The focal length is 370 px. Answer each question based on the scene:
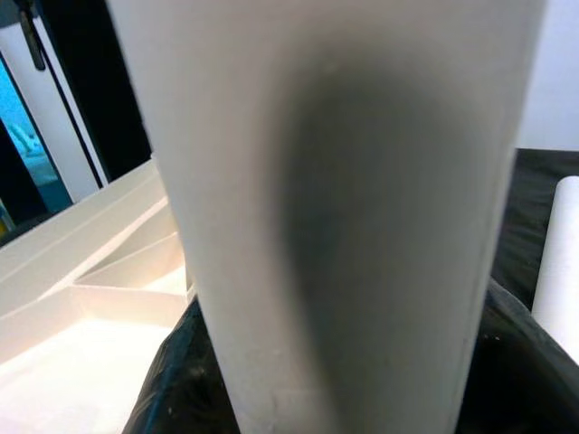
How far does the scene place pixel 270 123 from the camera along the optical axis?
43 millimetres

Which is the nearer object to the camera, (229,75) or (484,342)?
(229,75)

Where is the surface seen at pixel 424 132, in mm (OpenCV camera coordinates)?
(16, -10, 44)

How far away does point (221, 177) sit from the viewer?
4.8 cm

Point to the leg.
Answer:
(345, 207)

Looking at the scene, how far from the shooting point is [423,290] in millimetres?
53

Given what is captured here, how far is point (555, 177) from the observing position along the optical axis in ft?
1.51

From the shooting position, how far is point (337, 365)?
0.183 ft

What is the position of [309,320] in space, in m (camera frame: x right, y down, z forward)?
(0.003, 0.016, 0.053)

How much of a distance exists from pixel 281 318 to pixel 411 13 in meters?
0.04

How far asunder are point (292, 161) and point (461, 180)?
23 millimetres

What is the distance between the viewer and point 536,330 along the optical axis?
0.06 metres

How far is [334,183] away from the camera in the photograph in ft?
0.15

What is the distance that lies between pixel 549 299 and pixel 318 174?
333 millimetres

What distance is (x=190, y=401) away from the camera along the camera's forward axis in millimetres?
57

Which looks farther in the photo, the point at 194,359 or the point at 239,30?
the point at 194,359

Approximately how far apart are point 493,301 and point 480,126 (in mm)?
36
